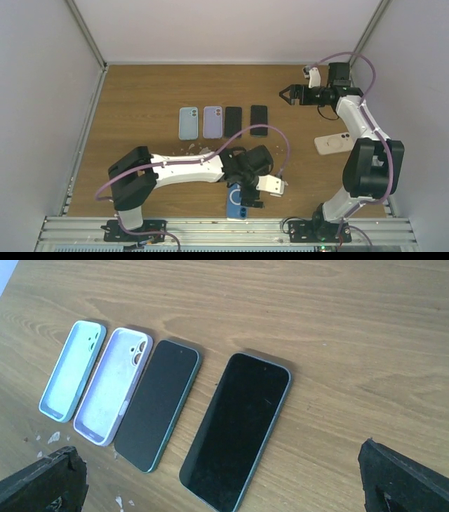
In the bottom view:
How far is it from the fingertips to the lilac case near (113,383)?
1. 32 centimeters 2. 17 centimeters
1
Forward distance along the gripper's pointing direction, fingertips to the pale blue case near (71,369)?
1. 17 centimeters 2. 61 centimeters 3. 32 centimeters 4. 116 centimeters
3
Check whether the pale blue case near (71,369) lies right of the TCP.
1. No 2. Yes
1
